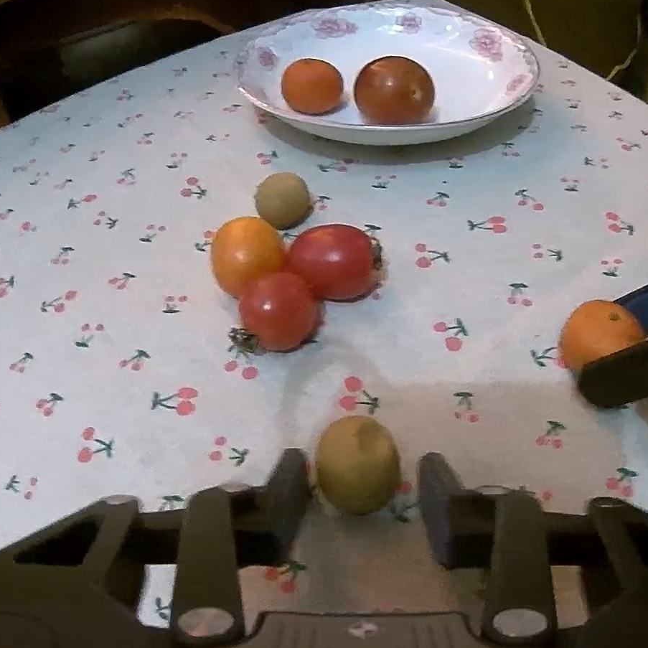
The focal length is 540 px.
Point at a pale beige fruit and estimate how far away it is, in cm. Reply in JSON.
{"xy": [355, 461], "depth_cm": 14.4}
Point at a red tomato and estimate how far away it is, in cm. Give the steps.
Pixel: (335, 257)
Edges: (288, 256), (380, 268)
Span in pixels = √((380 − 288)² + (268 − 256)²) = 93 px
Actual span ≈ 3.6 cm
Distance = focal length × actual span ÷ span in pixels = 540 × 3.6 ÷ 93 = 20.9 cm
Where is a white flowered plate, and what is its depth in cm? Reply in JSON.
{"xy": [483, 69], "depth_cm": 31.0}
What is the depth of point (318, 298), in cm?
20.8
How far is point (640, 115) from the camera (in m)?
0.302
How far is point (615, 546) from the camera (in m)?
0.076
